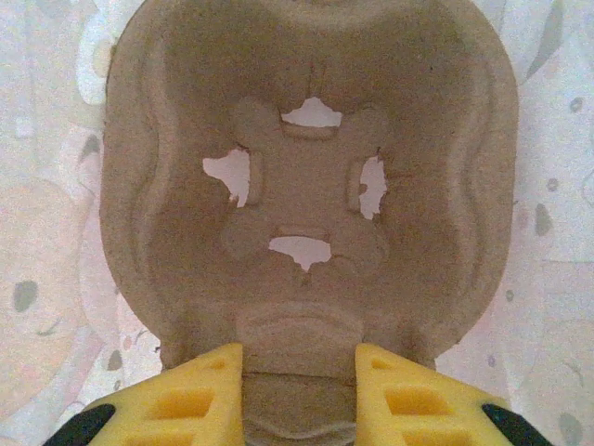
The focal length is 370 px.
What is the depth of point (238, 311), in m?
0.093
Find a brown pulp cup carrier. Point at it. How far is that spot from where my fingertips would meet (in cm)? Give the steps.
Where the fingertips would meet: pixel (299, 365), depth ≈ 9.3 cm
Brown pulp cup carrier: pixel (415, 73), depth ≈ 10.5 cm
Ahead = object depth - fingertip depth = 10.5 - 9.3 = 1.2 cm
Right of the fingertips ≈ 3.3 cm
Down from the fingertips ≈ -7.9 cm
Total distance = √(ahead² + right² + down²) = √(1.2² + 3.3² + (-7.9)²) = 8.6 cm
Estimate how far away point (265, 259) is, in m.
0.119
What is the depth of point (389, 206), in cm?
12.2
